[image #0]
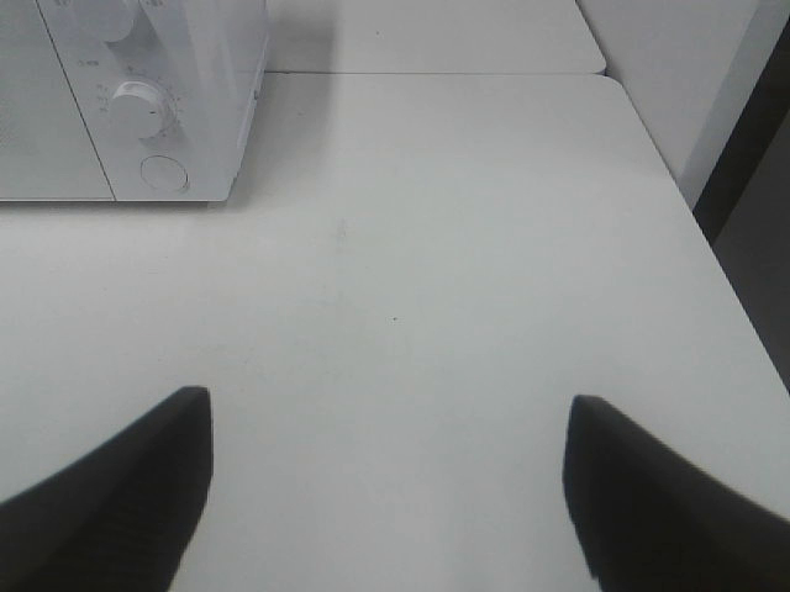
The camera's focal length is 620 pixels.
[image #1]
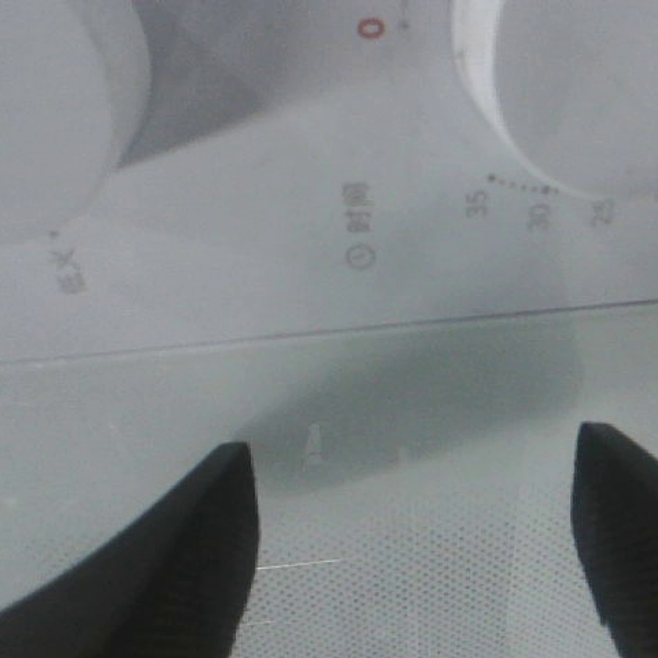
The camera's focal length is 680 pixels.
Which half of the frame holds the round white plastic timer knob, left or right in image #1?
Right.
